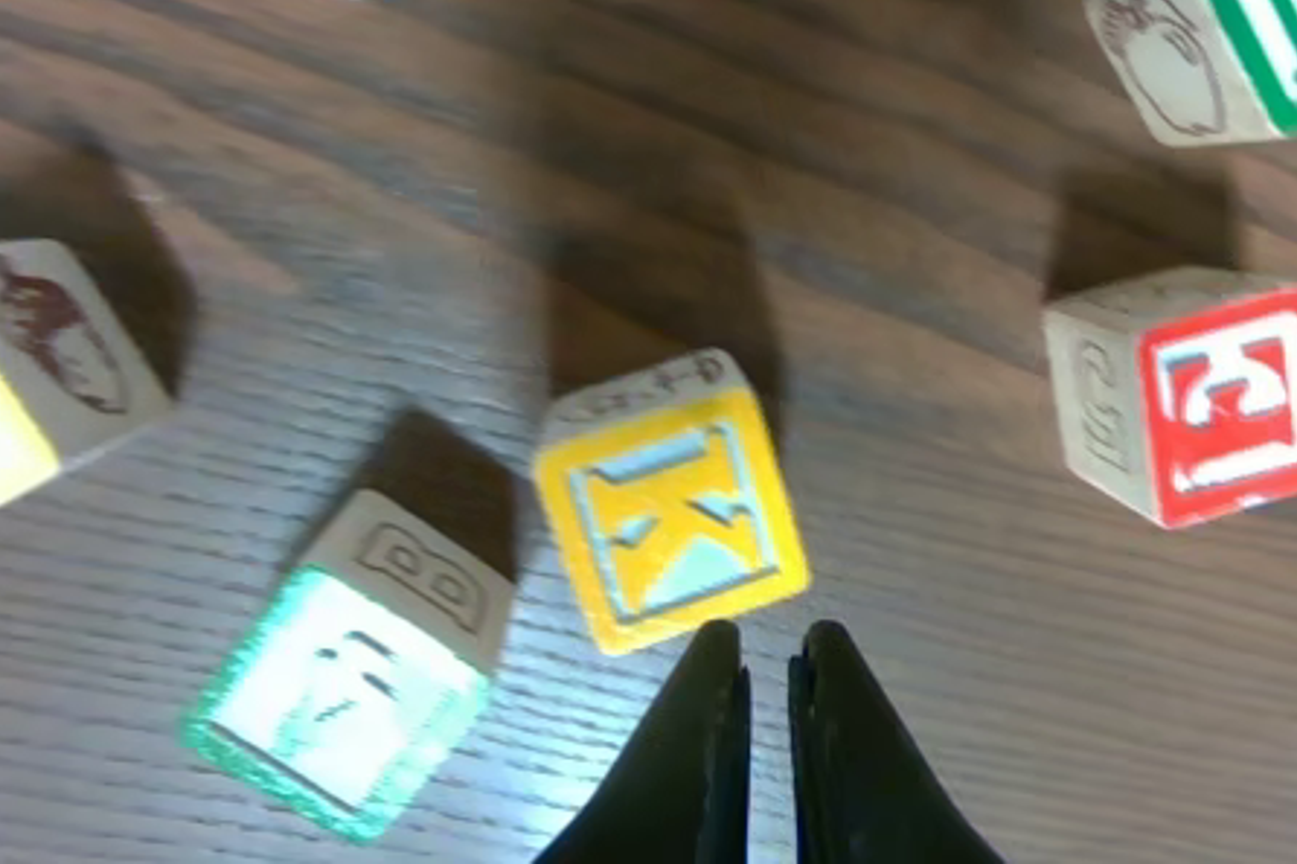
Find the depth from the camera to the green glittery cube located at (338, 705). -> Roughly 0.122 m.
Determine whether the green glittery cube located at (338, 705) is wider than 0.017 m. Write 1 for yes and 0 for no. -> 1
